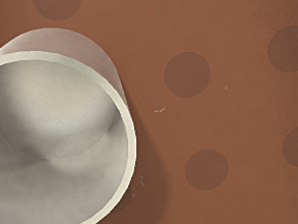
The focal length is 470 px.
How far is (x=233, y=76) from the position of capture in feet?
0.839

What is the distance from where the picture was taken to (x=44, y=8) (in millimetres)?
234

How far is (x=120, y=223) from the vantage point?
10.69 inches

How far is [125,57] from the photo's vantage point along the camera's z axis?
0.246m

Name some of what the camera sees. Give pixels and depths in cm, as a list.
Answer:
- mug [28,125]: 24.5 cm

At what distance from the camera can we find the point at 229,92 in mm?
258

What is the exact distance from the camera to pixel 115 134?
0.743 feet
